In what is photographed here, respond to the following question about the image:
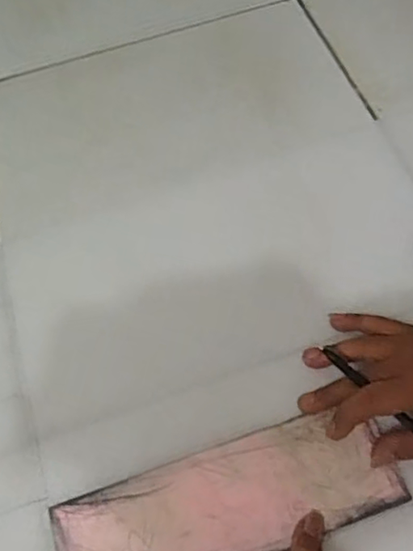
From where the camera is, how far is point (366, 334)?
1.551ft

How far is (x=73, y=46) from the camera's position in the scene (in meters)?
0.642

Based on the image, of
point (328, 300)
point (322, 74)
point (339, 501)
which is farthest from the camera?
point (322, 74)

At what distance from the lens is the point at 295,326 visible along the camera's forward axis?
19.58 inches

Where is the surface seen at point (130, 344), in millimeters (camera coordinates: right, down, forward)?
(-64, 55, 493)

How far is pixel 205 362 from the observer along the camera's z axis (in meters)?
0.490

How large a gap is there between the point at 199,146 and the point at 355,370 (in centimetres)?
26.2

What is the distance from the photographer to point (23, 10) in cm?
66.7

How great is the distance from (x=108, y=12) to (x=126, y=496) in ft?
1.718

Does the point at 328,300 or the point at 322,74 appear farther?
the point at 322,74

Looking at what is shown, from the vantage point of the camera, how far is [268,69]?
24.08 inches

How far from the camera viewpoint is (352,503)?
1.445 feet

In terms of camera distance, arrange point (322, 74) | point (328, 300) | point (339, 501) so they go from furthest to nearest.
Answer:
1. point (322, 74)
2. point (328, 300)
3. point (339, 501)

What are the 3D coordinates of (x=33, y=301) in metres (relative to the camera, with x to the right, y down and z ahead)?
(-0.153, 0.020, 0.512)

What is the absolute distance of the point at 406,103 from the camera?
575mm

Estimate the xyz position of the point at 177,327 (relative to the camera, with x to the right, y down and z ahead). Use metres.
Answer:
(-0.025, 0.041, 0.500)

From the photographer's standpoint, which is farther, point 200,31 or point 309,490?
point 200,31

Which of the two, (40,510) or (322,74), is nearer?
(40,510)

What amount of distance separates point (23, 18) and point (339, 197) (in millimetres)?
437

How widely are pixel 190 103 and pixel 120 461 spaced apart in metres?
0.354

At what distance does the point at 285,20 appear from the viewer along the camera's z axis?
63.9 cm

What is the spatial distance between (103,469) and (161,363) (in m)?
0.090

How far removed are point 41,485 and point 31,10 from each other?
53.3 cm
